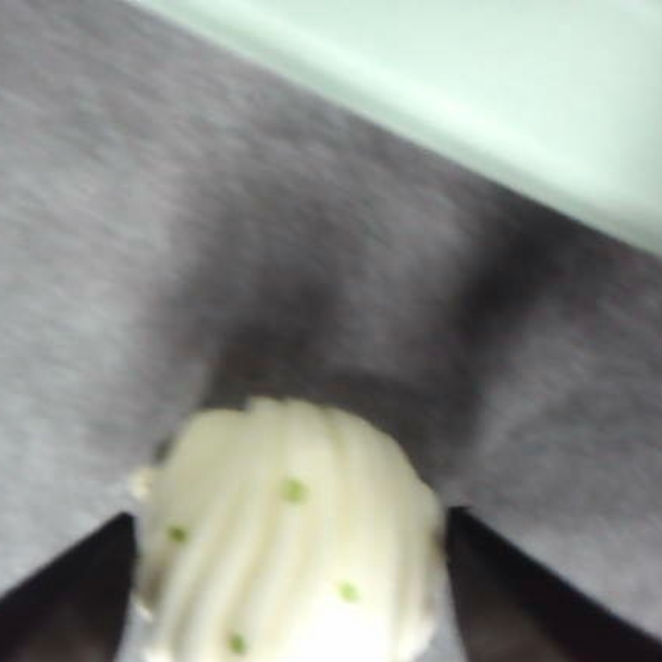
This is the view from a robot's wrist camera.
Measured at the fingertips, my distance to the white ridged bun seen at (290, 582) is 2.6 cm.
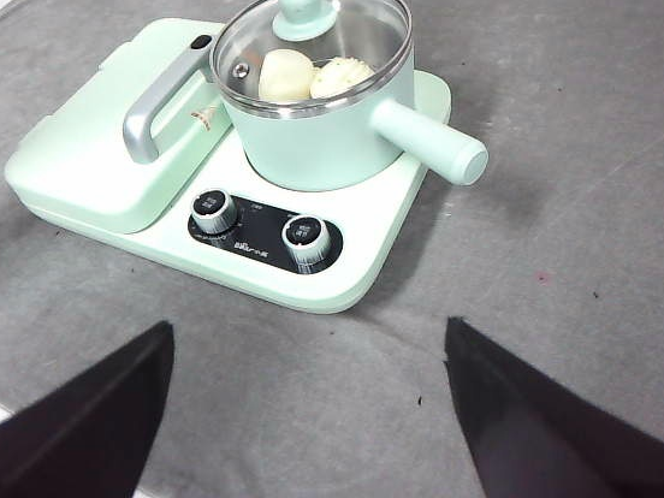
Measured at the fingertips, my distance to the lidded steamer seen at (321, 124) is 27.0 cm.
